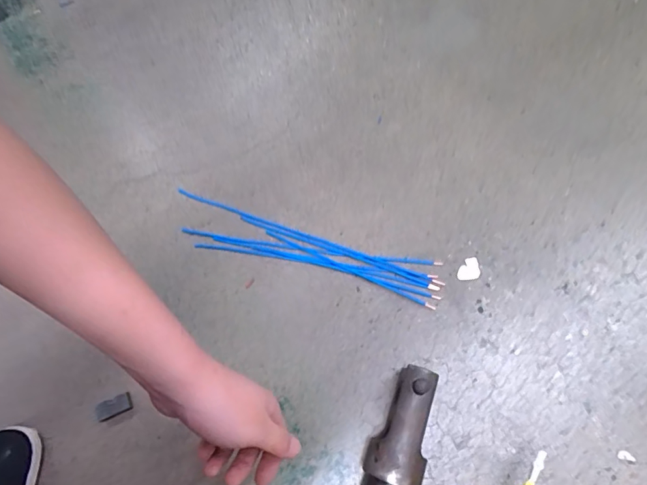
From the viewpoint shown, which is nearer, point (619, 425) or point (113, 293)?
point (113, 293)

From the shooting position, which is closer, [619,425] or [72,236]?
[72,236]

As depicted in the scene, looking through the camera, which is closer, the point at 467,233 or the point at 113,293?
the point at 113,293

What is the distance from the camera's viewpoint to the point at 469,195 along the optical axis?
0.663 m

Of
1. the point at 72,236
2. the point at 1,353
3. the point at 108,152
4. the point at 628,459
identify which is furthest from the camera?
the point at 108,152

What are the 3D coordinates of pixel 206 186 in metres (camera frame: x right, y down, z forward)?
(-0.184, -0.089, 0.682)

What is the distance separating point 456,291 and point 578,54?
497 mm

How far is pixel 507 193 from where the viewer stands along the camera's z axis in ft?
2.167

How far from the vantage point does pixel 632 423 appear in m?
0.529

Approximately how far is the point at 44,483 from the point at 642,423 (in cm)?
71.8

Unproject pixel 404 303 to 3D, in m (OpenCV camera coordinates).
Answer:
(0.108, 0.082, 0.596)

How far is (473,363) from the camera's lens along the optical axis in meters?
0.563

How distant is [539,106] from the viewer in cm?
72.8

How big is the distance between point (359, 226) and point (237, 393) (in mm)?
356

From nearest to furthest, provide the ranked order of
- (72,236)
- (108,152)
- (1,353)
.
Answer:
(72,236) < (1,353) < (108,152)

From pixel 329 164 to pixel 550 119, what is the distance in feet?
1.185

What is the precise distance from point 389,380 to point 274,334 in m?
0.159

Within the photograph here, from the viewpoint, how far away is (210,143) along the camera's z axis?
0.725 meters

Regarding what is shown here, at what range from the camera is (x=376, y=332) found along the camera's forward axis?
58.1 centimetres

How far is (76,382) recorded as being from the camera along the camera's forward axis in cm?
56.1

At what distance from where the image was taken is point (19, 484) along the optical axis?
1.616 ft

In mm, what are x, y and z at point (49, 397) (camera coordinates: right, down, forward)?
(-355, 202, 555)

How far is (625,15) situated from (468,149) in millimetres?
416
